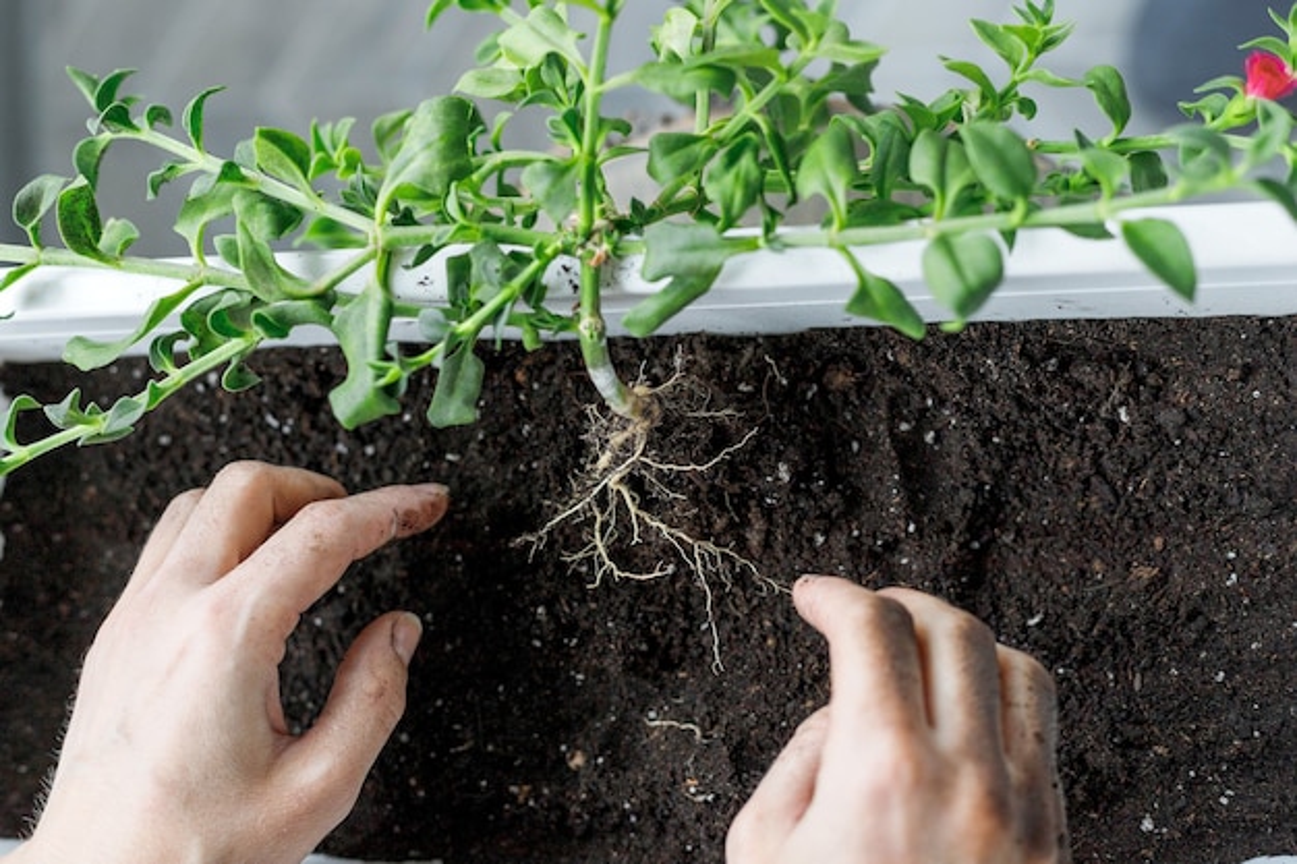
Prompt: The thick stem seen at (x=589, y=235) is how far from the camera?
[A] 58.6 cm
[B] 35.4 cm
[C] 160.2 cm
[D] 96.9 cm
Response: [A] 58.6 cm

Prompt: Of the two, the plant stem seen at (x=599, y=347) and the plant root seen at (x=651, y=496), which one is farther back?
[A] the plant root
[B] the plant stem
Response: [A] the plant root

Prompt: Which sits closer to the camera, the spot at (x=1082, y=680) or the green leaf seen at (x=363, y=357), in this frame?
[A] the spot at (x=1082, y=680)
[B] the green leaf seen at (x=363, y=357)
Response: [B] the green leaf seen at (x=363, y=357)

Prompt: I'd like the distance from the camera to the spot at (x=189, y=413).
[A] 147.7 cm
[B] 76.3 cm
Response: [B] 76.3 cm

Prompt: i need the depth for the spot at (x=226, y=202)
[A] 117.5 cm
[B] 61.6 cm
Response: [B] 61.6 cm

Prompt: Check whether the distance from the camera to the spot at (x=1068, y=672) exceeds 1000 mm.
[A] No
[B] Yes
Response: [A] No

